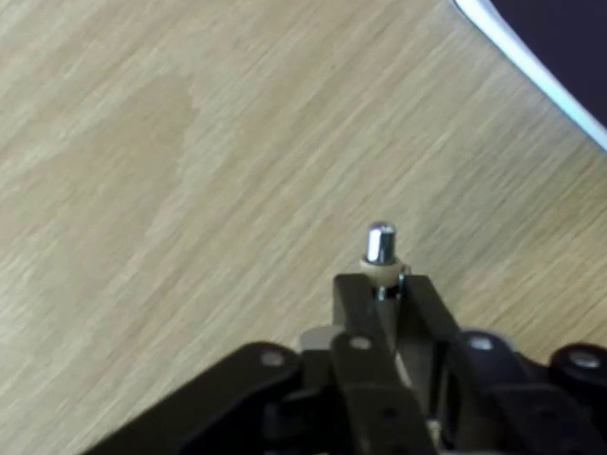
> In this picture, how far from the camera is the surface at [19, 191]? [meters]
Approximately 0.178 m
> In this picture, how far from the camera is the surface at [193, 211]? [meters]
Approximately 0.187 m
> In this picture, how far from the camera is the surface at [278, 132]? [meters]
Approximately 0.188 m
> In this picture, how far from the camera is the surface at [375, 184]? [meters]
Approximately 0.196 m
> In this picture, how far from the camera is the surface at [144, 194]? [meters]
Approximately 0.184 m
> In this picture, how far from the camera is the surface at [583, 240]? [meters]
Approximately 0.210 m
